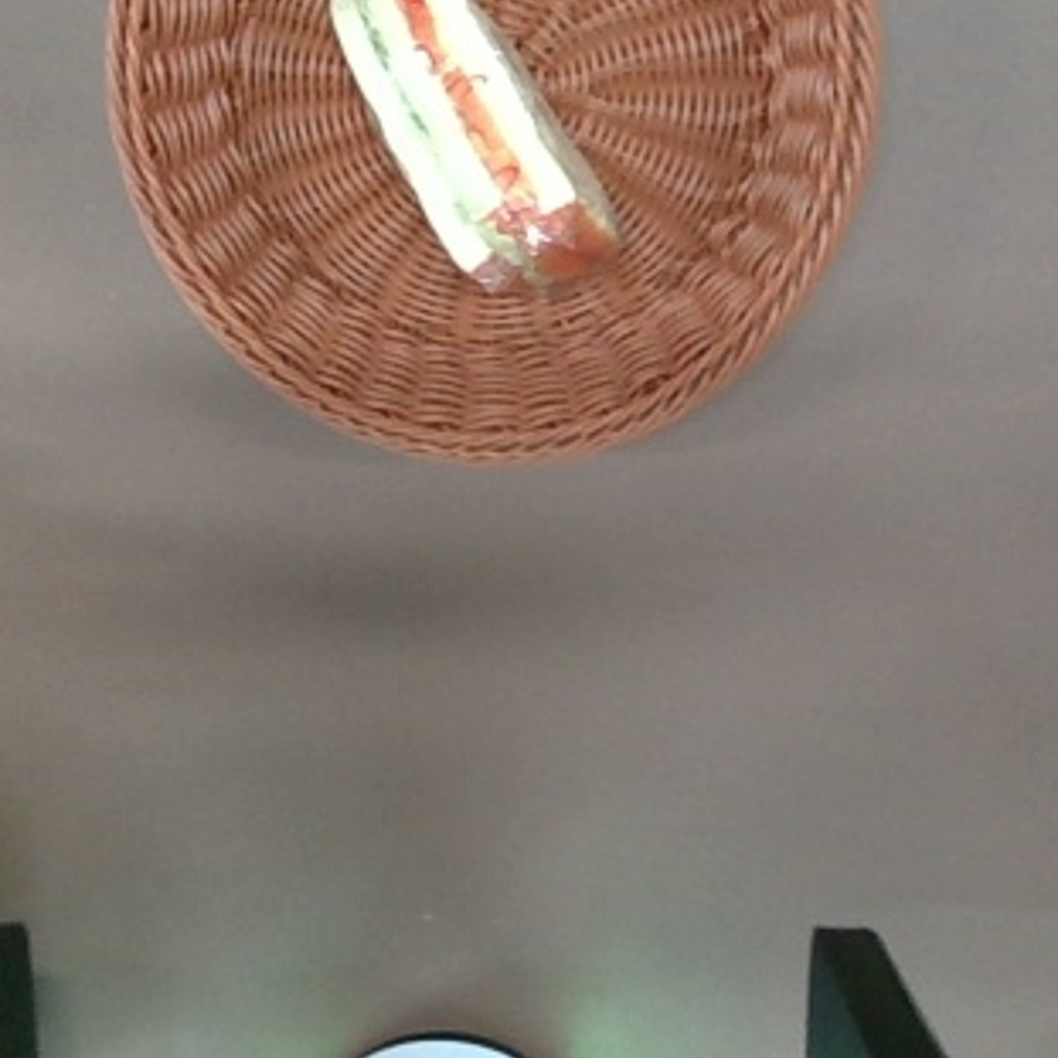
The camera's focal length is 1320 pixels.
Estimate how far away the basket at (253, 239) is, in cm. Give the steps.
True span ~ 29.2 cm
Opposite edges: (107, 76), (875, 76)
Apparent span = 875 - 107 = 768 px
Distance = focal length * true span / apparent span = 1320 * 29.2 / 768 = 50.2 cm
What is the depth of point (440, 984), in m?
0.722
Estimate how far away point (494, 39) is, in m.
0.480
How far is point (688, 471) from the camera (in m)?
0.608
